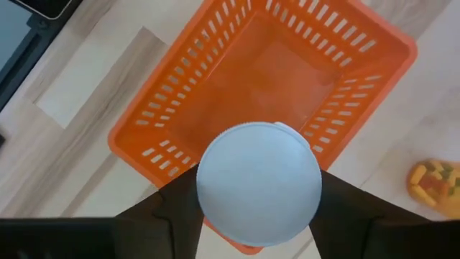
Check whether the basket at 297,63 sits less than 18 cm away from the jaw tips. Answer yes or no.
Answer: Yes.
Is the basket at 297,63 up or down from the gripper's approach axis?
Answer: It's up.
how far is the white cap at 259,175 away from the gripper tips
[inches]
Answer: I estimate 1.2 in.
